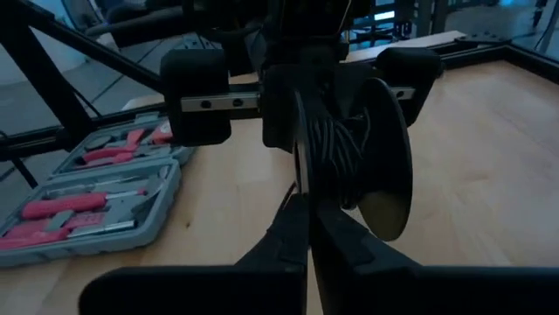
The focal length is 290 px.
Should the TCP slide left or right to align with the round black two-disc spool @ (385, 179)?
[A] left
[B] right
B
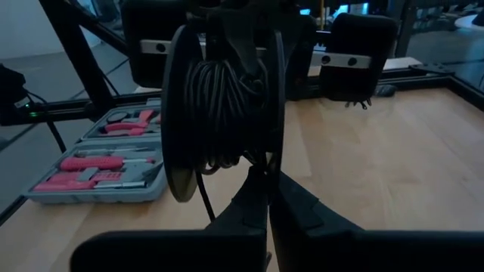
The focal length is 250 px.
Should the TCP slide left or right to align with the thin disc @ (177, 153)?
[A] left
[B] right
A
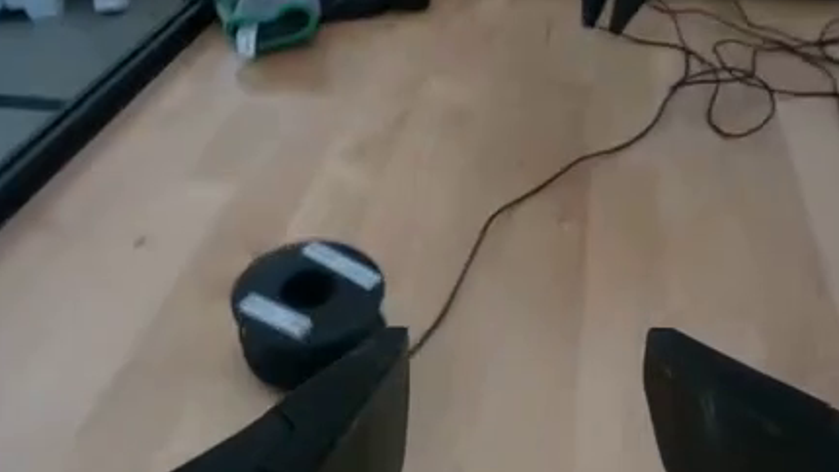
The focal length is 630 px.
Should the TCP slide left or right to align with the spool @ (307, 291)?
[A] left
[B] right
A
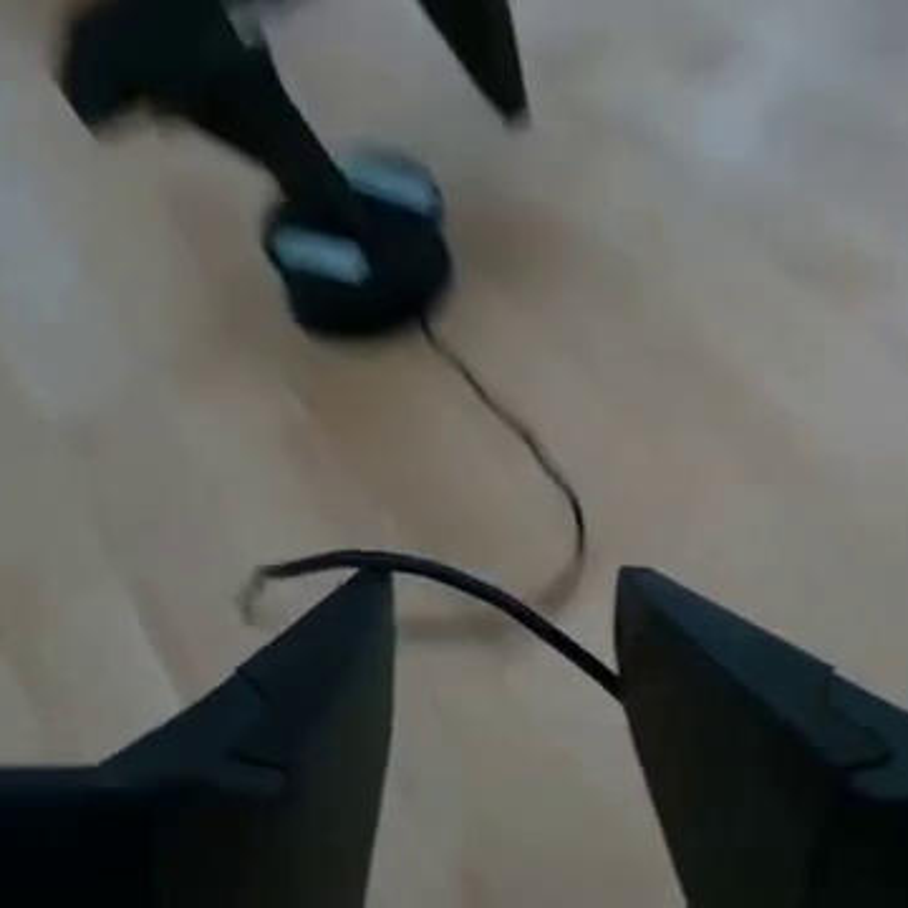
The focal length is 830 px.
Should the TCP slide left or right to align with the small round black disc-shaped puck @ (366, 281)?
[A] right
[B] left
B
